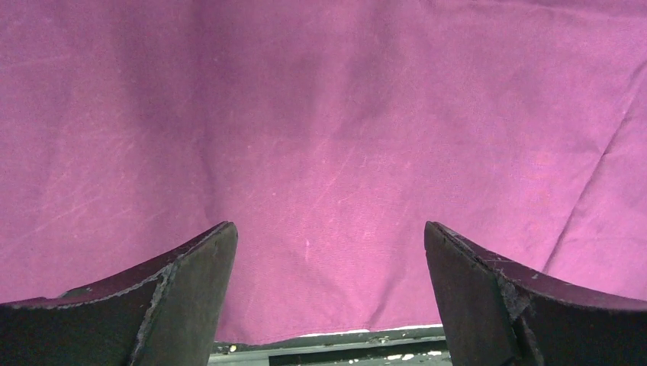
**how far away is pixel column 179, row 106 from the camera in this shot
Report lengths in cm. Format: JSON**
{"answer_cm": 19.1}

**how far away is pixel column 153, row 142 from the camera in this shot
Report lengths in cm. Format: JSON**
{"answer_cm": 19.7}

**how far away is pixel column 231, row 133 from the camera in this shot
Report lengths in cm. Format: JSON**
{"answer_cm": 20.4}

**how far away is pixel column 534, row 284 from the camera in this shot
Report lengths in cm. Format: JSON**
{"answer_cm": 7.7}

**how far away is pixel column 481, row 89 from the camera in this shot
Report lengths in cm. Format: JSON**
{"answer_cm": 22.2}

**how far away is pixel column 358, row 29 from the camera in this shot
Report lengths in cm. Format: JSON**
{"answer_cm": 19.0}

